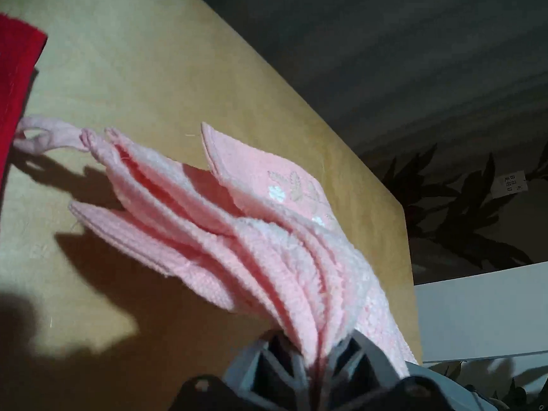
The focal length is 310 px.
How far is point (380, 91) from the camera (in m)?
1.013
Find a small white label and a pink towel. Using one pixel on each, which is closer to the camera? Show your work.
Small white label: at (511, 183), depth ≈ 105.5 cm
Pink towel: at (249, 231), depth ≈ 12.1 cm
Compare the depths: 12.1 < 105.5
Answer: pink towel
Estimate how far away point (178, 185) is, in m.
0.122
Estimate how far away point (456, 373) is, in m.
1.230
